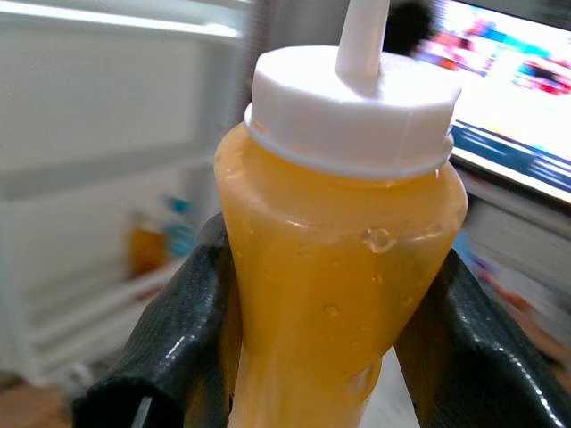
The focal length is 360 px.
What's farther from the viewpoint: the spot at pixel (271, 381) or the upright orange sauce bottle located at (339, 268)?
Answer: The spot at pixel (271, 381).
